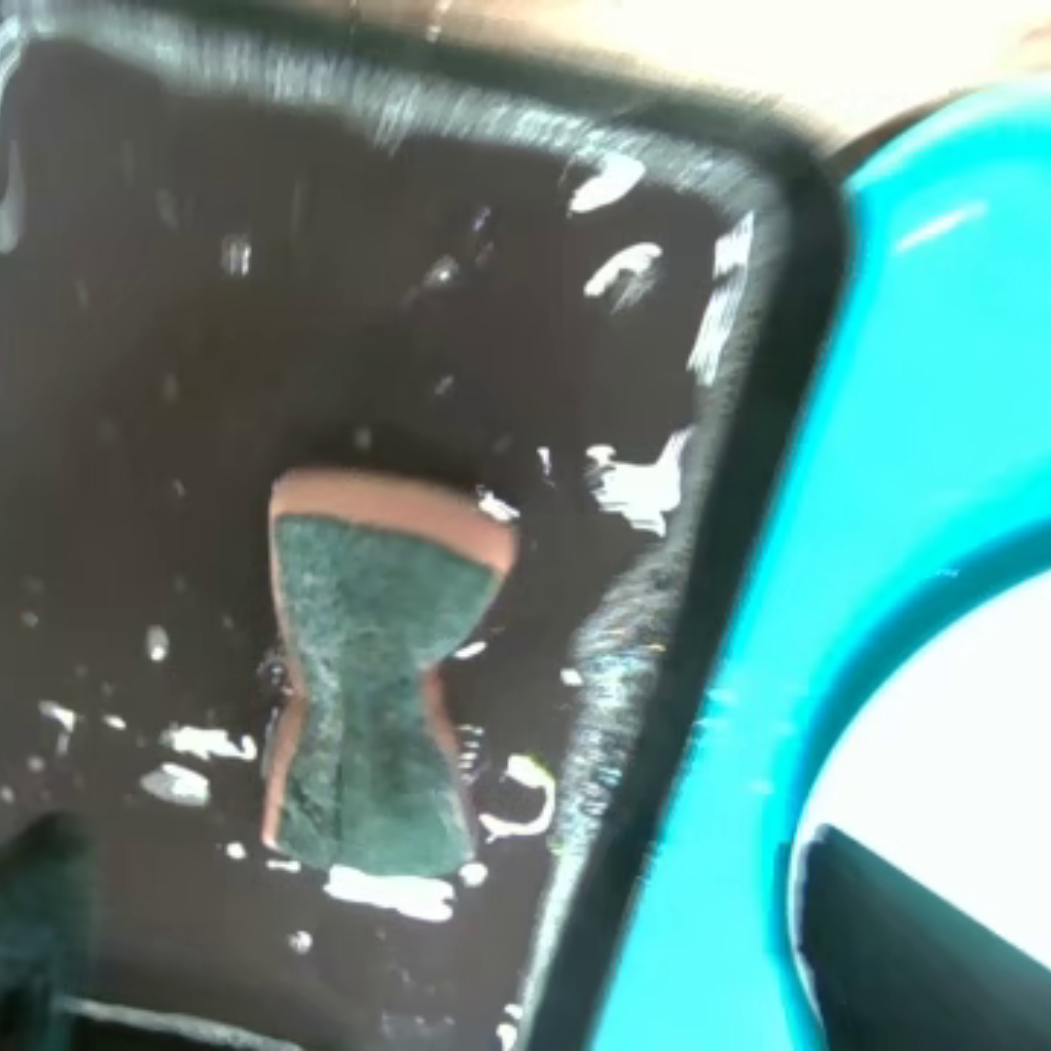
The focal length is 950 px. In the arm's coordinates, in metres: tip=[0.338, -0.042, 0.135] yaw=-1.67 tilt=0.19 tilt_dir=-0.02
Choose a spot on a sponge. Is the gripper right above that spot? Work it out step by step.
Sponge: pixel (392, 556)
Spot straight below the gripper: (442, 548)
Gap right in the image: about -0.011 m
Gap up in the image: about -0.002 m
Image right, in the arm's axes = (cos(yaw), sin(yaw)) = (cos(-1.67), sin(-1.67)) = (-0.099, -0.995)
Image up, in the arm's axes = (-sin(yaw), cos(yaw)) = (0.995, -0.099)
Move = gap right * image right + gap up * image up = -0.011 * (-0.099, -0.995) + (-0.002) * (0.995, -0.099) = (-0.001, 0.011) m
Goal = tip + move = (0.338, -0.042) + (-0.001, 0.011) = (0.337, -0.031) m
Distance to move = sqrt((-0.001)^2 + 0.011^2) = 0.011 m
Lined up (within 0.02 m)? 0.011 < 0.02, so yes
